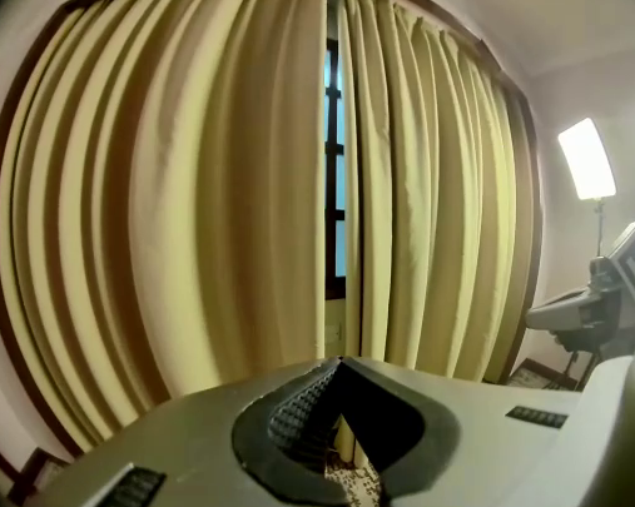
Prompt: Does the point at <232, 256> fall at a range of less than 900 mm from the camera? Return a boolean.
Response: True

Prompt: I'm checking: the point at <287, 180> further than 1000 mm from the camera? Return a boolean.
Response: False

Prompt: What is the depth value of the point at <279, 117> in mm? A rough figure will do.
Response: Roughly 409 mm.

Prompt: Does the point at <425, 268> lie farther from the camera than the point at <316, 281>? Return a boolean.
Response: True

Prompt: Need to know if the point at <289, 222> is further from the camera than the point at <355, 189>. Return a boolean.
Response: False

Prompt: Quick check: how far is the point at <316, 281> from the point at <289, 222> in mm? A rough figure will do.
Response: About 148 mm apart.

